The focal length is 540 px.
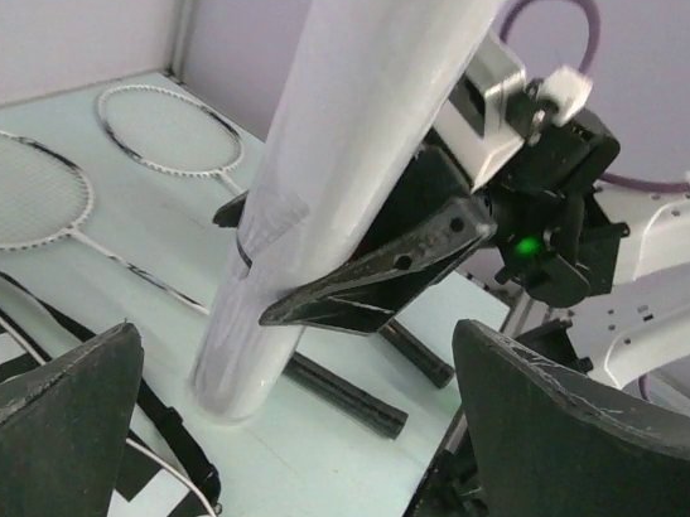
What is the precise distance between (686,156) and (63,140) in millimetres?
789

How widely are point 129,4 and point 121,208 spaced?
1.262 feet

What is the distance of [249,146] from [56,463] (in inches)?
31.42

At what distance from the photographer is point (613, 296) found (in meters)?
0.518

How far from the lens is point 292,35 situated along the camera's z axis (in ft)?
2.826

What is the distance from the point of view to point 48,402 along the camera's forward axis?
0.296 ft

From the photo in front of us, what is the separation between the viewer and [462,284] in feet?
2.619

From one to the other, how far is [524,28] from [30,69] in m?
0.671

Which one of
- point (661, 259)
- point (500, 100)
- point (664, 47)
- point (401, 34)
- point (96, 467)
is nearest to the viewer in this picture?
point (96, 467)

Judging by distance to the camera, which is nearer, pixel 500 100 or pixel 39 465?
pixel 39 465

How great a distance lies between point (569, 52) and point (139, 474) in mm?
672

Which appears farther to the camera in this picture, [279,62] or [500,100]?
[279,62]

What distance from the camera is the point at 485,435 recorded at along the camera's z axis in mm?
122

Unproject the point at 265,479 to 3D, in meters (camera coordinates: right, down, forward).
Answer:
(-0.071, 0.195, 0.469)

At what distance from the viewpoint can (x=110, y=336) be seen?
124 mm

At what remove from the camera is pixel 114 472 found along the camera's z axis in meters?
0.125

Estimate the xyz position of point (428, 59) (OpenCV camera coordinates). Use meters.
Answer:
(0.030, -0.073, 0.202)

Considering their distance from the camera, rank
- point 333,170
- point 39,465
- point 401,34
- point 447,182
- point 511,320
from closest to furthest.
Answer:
point 39,465
point 401,34
point 333,170
point 447,182
point 511,320

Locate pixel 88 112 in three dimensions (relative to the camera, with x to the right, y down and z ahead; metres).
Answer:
(-0.374, -0.212, 0.762)

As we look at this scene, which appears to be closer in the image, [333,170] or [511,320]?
[333,170]

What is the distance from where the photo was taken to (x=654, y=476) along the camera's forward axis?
0.219ft

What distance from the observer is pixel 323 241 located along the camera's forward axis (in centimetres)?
26.1

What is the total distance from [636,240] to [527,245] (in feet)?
0.247
